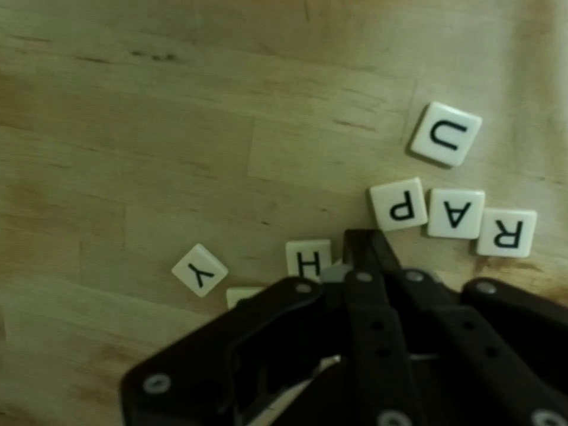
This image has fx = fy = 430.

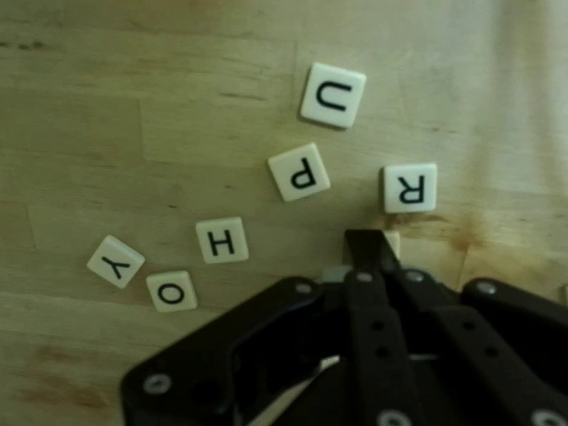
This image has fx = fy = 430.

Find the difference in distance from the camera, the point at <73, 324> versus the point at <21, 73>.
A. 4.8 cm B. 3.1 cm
A

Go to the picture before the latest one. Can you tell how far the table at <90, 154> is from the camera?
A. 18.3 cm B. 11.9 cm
A

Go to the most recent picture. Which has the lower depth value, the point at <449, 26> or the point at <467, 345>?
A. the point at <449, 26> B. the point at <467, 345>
B

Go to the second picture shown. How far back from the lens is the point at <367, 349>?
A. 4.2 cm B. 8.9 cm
B

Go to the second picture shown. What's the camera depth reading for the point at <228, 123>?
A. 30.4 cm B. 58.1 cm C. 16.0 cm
C

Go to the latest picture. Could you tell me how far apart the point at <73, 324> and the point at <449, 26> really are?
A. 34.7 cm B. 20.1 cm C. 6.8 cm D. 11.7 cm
B

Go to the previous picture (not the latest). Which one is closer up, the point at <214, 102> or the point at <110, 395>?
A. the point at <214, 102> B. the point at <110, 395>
B

